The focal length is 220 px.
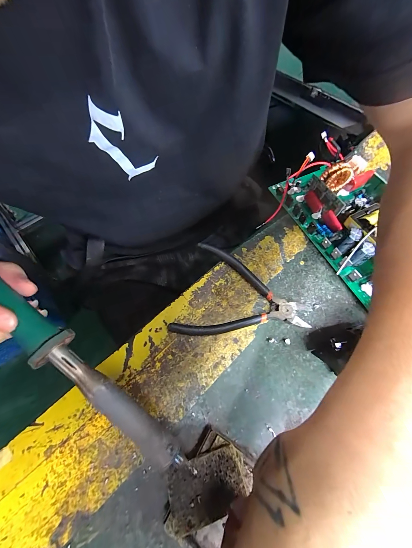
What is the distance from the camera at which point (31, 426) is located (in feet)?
0.668

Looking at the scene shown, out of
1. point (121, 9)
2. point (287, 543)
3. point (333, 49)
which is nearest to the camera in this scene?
point (287, 543)

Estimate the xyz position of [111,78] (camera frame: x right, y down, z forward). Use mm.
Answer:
(-65, -134, 154)

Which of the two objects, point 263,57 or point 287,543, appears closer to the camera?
point 287,543

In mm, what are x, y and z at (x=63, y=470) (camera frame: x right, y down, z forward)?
(-121, 168, 191)

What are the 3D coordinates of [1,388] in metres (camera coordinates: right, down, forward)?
(-0.743, 0.416, 0.816)

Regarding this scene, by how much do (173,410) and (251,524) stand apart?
0.123m

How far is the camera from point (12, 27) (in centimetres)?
12.8

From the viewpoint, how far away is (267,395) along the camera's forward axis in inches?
8.49

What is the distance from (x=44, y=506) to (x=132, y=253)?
0.288 metres

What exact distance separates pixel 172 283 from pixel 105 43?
0.914 ft

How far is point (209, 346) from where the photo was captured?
0.235 metres

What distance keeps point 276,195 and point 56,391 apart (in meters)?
1.040

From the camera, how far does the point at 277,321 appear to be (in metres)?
0.247

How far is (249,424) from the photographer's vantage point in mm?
207

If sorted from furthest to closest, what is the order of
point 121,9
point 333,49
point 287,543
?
point 333,49
point 121,9
point 287,543

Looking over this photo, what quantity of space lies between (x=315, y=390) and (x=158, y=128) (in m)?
0.288

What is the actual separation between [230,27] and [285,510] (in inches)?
10.23

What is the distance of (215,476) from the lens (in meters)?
0.174

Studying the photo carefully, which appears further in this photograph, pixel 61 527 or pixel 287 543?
pixel 61 527

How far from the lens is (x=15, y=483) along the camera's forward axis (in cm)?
18.7

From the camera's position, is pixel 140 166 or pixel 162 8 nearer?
pixel 162 8

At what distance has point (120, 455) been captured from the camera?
0.644 ft
